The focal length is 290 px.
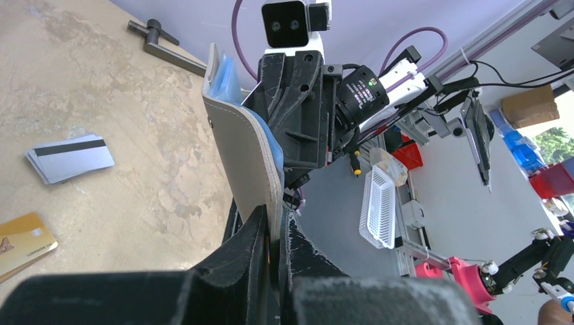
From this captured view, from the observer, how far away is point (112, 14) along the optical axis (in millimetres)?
623

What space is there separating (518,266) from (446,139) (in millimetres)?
2280

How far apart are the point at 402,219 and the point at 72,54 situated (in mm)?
949

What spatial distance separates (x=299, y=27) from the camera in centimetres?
27.4

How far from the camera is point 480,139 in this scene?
2.037 ft

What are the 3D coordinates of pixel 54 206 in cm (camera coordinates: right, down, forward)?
(-32.1, 5.6, 38.9)

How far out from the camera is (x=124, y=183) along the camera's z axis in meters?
0.463

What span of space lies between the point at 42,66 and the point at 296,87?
485mm

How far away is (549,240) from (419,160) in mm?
2242

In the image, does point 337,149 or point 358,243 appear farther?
point 358,243

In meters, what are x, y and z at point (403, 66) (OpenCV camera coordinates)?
(0.187, -0.164, 0.482)

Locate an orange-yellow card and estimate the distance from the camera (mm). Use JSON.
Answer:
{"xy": [24, 242], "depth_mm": 342}

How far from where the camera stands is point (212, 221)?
532mm

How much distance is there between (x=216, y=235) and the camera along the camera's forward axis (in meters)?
0.523

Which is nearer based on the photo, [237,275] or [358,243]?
[237,275]

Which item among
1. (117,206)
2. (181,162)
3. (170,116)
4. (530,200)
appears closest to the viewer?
(117,206)

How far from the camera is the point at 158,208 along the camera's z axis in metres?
0.478

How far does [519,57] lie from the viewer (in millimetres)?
745
